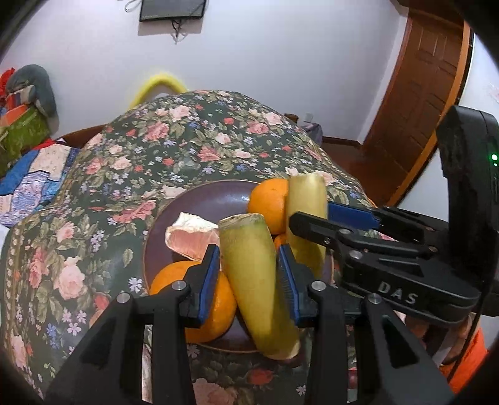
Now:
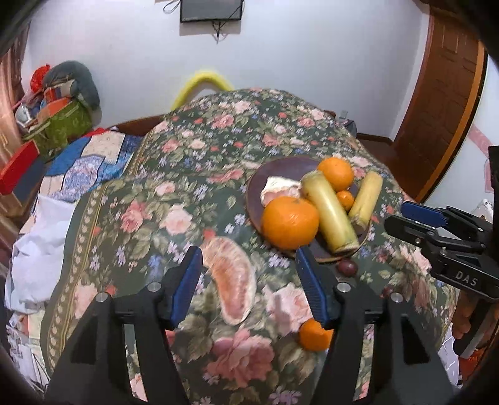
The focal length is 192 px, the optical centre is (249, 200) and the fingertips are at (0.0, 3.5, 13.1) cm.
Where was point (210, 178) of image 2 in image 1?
[116, 216]
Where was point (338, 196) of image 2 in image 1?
[276, 242]
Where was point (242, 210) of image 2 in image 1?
[139, 270]
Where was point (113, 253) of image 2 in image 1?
[27, 308]
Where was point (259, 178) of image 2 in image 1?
[166, 219]
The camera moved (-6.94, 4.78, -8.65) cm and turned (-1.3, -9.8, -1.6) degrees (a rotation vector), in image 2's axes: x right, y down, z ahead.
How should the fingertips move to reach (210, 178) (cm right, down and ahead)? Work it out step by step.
In image 1: (116, 216)
Lens distortion: too large to triangulate
Depth by eye ≈ 30.9 cm
Right of the camera = (x − centre x) × depth ÷ focal length = (210 − 249) × 30.9 ÷ 192 = -6.3 cm
Down from the camera = (y − centre y) × depth ÷ focal length = (178 − 200) × 30.9 ÷ 192 = -3.5 cm
From the fingertips = (right, down, depth) − fingertips = (-6.3, -3.5, 30.9) − (0.0, 3.5, 13.1) = (-6.3, -7.0, 17.8) cm
Would the fingertips close on that exact spot? no
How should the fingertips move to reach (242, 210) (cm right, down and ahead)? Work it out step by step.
In image 1: (139, 270)
Lens distortion: too large to triangulate
Depth by eye ≈ 25.5 cm
Right of the camera = (x − centre x) × depth ÷ focal length = (242 − 249) × 25.5 ÷ 192 = -0.9 cm
Down from the camera = (y − centre y) × depth ÷ focal length = (210 − 200) × 25.5 ÷ 192 = 1.3 cm
From the fingertips = (right, down, depth) − fingertips = (-0.9, 1.3, 25.5) − (0.0, 3.5, 13.1) = (-0.9, -2.2, 12.4) cm
Would the fingertips close on that exact spot? no
